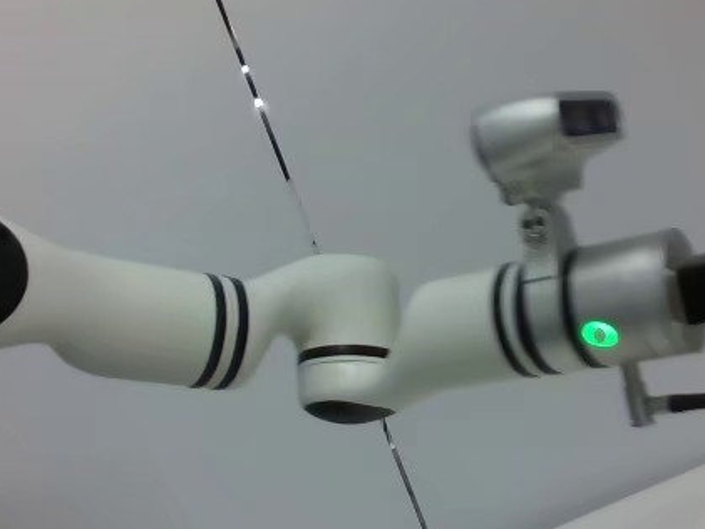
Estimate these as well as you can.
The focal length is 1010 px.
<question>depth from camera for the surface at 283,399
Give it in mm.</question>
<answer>834 millimeters</answer>
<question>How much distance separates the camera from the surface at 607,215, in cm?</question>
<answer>87.1 centimeters</answer>
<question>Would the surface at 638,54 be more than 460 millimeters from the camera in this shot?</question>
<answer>Yep</answer>
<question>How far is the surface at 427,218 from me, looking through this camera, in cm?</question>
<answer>85.6 centimeters</answer>
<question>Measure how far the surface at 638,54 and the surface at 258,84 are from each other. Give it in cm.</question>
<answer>32.3 centimeters</answer>
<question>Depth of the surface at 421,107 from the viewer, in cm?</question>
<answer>85.3 centimeters</answer>
